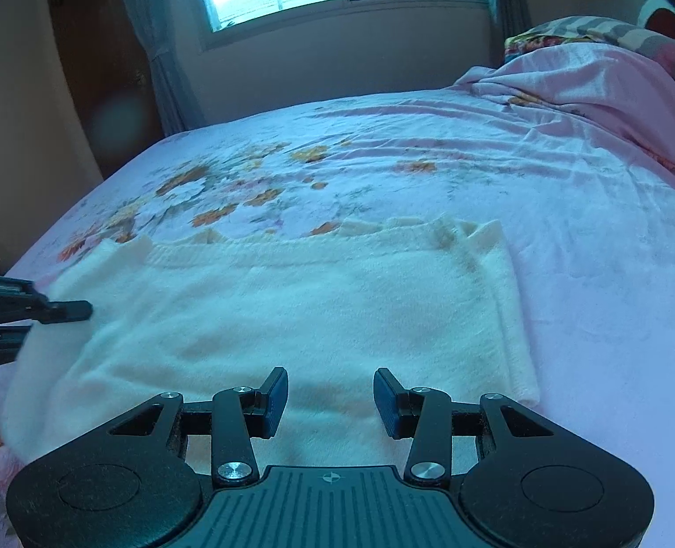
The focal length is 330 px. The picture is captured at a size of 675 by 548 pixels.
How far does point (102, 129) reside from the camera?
6.000ft

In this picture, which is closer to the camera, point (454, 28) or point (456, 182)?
point (456, 182)

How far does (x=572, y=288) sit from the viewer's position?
199mm

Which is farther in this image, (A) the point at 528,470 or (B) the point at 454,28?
(B) the point at 454,28

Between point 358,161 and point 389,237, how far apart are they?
0.211 metres

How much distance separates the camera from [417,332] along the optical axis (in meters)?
0.198

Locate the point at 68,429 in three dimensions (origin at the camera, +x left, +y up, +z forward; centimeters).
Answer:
(20.7, -11.5, 16.7)

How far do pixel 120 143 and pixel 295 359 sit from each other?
2.517 m

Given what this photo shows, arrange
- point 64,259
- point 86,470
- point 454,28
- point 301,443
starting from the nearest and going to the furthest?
point 86,470
point 301,443
point 64,259
point 454,28

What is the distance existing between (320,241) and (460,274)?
0.129 metres

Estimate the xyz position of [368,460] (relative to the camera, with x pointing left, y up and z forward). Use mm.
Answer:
(-15, -89, 140)

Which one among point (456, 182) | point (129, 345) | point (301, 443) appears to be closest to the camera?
point (301, 443)

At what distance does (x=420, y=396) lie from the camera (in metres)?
0.092

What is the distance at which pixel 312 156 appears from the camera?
1.658 feet

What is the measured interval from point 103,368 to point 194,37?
202.8 centimetres

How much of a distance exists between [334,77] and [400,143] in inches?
52.71

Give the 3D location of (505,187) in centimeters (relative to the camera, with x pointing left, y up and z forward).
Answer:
(-18.6, 9.8, 32.3)

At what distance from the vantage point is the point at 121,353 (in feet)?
0.730

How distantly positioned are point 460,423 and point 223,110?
2.043m

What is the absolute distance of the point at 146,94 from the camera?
1.626 meters

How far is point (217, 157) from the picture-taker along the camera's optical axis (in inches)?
25.64

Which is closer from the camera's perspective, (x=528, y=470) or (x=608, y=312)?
(x=528, y=470)

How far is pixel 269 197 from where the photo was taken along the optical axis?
40.7 cm
